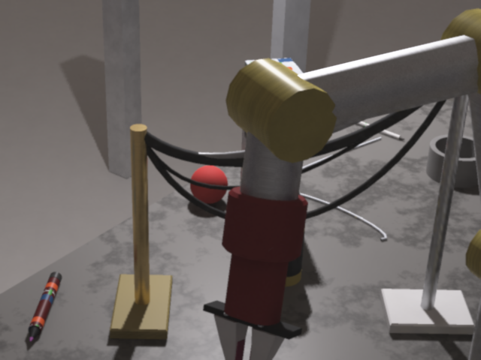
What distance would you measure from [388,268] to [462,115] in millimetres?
305

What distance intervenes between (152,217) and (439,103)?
0.497 metres

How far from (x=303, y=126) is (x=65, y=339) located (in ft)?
1.666

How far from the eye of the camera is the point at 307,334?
3.641 feet

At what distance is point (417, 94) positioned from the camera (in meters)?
0.732

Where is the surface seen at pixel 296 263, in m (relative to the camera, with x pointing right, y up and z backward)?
(0.072, -0.108, -1.184)

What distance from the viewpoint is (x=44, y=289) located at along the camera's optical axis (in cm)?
114.9

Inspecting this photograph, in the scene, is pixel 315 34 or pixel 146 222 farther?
pixel 315 34

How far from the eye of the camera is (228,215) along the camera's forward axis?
742 millimetres

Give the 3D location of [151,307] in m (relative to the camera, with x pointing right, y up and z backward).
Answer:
(-0.109, -0.156, -1.123)

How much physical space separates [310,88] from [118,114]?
99.13 inches

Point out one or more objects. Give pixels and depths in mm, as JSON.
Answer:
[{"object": "marker", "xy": [44, 305], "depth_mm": 1118}]

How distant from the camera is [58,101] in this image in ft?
12.594

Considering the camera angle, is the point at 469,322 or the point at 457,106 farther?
the point at 469,322

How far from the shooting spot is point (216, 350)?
3.538 feet

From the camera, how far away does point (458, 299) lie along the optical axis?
1158mm

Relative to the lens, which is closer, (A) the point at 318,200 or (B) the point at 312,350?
(B) the point at 312,350

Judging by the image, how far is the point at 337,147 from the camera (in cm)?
102.6
